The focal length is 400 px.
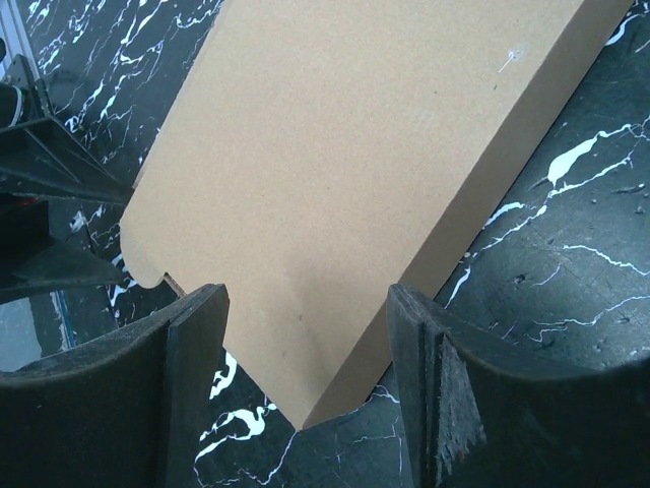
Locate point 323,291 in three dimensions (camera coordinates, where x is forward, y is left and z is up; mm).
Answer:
(178, 1, -19)

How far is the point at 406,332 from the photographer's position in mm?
119

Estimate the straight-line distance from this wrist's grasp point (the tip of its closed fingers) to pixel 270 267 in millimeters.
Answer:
49

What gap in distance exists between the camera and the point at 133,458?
0.250ft

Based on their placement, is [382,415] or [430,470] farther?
[382,415]

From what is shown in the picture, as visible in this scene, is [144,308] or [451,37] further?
[144,308]

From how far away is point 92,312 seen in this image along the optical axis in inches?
14.98

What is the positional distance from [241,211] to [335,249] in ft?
0.199

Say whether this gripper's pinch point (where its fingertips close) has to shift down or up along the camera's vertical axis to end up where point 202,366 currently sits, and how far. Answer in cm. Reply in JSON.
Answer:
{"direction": "down", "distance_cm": 1.9}

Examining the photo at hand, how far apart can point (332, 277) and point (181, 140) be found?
0.136 m

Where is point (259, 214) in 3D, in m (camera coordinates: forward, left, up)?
(0.203, 0.034, 0.017)

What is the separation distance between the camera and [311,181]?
0.621 feet

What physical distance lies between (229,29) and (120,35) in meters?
0.268

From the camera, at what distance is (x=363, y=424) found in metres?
0.225

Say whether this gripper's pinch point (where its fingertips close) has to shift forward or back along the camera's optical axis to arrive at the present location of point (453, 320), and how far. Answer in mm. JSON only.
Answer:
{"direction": "back", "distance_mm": 46}

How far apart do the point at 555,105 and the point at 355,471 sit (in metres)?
0.214

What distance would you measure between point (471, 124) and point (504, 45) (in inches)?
1.28

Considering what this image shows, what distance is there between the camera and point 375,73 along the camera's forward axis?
180 mm

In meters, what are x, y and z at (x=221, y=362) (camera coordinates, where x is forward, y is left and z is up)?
(0.285, 0.074, -0.082)

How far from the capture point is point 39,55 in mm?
525

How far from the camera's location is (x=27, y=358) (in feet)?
1.399

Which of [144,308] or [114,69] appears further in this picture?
[114,69]

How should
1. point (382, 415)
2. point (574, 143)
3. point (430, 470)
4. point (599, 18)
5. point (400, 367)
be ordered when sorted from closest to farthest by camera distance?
point (430, 470) → point (400, 367) → point (599, 18) → point (574, 143) → point (382, 415)

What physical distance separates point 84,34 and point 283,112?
414 millimetres

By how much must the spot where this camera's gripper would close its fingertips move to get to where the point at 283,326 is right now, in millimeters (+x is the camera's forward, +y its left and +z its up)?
(37, 11, -20)

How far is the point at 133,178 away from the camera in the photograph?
1.222 ft

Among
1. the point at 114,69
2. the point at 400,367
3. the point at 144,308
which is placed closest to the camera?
the point at 400,367
